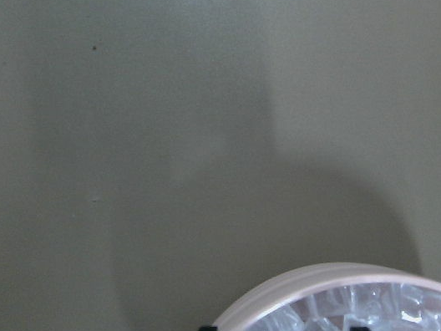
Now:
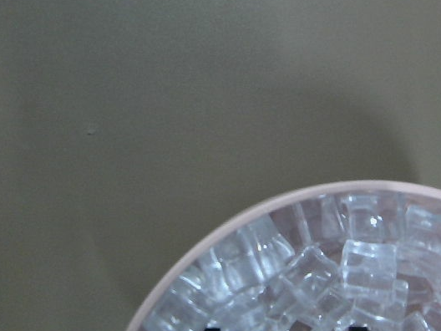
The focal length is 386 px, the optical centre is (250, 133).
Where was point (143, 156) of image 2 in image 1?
[143, 219]
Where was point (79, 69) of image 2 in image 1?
[85, 145]
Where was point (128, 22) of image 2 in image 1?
[126, 102]
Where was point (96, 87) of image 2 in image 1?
[100, 160]
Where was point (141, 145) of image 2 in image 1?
[142, 208]
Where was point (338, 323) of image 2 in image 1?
out of view
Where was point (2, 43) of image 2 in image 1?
[17, 127]
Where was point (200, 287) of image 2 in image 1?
out of view
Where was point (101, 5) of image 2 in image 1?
[102, 88]
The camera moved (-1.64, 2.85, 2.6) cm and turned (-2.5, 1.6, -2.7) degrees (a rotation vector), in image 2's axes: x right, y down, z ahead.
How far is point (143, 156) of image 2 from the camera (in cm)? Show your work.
In image 1: (143, 219)
Lens distortion: small
With the camera's turn undone = (143, 219) rotated by (2.5, -1.6, 2.7) degrees = (129, 197)
Parallax in y = 197 - 156 = 41 px
Pixels from centre = 197 - 133 = 64 px
Depth = (focal length × move down - pixels from centre × move ahead) / parallax = (386 × 2.85 - 64 × 2.6) / 41 = (1100.1 - 166.4) / 41 = 933.7 / 41 = 22.8 cm
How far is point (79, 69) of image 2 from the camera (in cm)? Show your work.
In image 1: (85, 145)
Lens distortion: small
With the camera's turn undone = (85, 145) rotated by (2.5, -1.6, 2.7) degrees = (72, 120)
Parallax in y = 120 - 69 = 51 px
Pixels from centre = 120 - 133 = -13 px
Depth = (focal length × move down - pixels from centre × move ahead) / parallax = (386 × 2.85 - (-13) × 2.6) / 51 = (1100.1 - (-33.8)) / 51 = 1133.9 / 51 = 22.2 cm
